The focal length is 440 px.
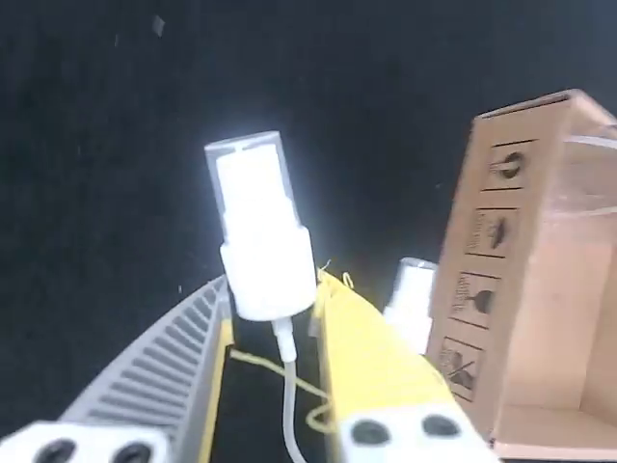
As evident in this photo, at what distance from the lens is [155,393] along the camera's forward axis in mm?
88

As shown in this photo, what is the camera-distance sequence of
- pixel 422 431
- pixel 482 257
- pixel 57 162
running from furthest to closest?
pixel 482 257
pixel 57 162
pixel 422 431

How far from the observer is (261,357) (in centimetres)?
18.6

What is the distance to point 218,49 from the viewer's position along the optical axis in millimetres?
175

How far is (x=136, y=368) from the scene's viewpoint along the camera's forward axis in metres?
0.092

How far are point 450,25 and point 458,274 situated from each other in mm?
126

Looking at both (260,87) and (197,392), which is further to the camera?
(260,87)

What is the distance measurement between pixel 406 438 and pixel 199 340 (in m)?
0.051

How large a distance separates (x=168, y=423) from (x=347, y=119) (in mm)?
154

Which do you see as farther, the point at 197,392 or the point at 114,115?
the point at 114,115

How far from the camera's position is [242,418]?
18.4cm

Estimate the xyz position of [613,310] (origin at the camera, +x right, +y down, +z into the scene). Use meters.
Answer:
(0.207, 0.055, 0.288)

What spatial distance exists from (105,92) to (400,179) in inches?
5.30

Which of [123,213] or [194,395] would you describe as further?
[123,213]

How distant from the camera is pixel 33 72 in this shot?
0.148 m

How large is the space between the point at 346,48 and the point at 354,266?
0.099 metres

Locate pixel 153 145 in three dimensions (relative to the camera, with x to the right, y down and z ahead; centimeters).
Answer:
(-5.5, -3.1, 16.5)

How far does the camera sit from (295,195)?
19.2cm

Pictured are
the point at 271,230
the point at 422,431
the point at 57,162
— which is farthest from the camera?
the point at 57,162

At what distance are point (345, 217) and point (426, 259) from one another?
5.2 centimetres

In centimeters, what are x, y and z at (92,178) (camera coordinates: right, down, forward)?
(-7.4, -1.7, 15.7)

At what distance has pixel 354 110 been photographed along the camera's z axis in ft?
0.663

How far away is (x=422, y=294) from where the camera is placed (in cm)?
21.3
